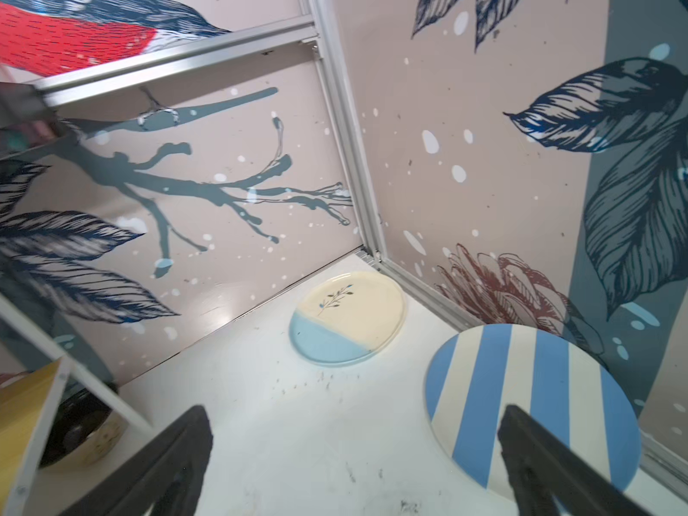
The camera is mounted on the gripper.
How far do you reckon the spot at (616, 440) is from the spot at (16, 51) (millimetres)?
811 millimetres

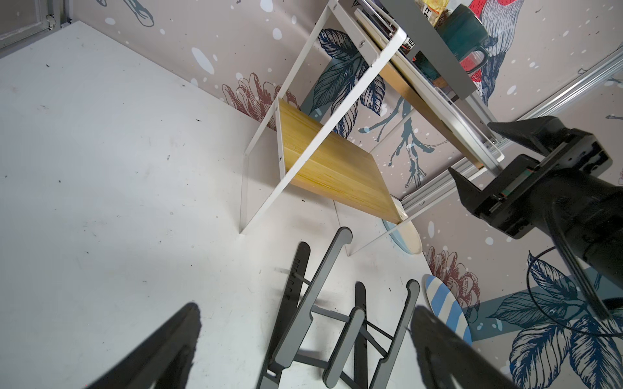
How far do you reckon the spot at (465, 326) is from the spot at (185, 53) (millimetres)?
1090 millimetres

